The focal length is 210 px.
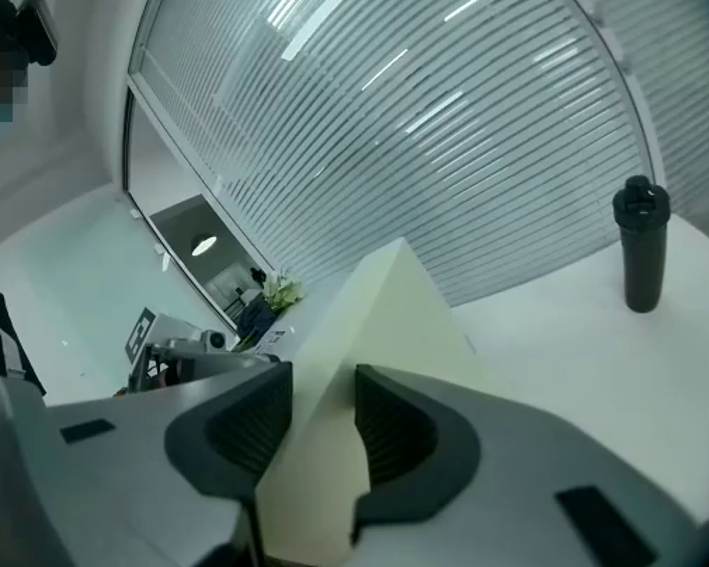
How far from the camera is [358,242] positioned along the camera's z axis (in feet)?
1.847

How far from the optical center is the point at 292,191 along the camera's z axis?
54.1 cm

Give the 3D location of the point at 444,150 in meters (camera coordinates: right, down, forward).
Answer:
(0.186, -0.259, 0.366)

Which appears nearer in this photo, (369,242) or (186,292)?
(369,242)

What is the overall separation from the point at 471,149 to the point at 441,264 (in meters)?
0.267

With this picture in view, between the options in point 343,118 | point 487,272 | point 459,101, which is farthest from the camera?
point 487,272

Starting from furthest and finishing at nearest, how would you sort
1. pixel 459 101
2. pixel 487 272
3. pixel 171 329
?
pixel 487 272 → pixel 459 101 → pixel 171 329

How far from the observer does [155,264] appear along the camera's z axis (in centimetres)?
100.8

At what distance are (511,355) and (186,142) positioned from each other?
115.7cm

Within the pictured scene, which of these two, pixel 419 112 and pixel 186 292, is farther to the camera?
pixel 186 292

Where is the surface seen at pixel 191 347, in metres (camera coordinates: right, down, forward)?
(-0.149, 0.063, 0.161)

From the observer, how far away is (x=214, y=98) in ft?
1.395

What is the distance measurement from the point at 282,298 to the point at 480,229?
481 mm

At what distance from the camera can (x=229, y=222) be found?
0.663 meters

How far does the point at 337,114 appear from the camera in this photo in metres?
0.384

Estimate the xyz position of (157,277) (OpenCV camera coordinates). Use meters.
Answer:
(-1.237, -0.014, 1.015)

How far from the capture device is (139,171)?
45.89 inches

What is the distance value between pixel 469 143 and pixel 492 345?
39.4cm

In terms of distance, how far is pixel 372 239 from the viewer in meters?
0.542

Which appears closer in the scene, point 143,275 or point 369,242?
point 369,242

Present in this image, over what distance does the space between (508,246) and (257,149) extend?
2.273 feet

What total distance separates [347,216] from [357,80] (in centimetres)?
31.7

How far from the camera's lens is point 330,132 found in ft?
1.355
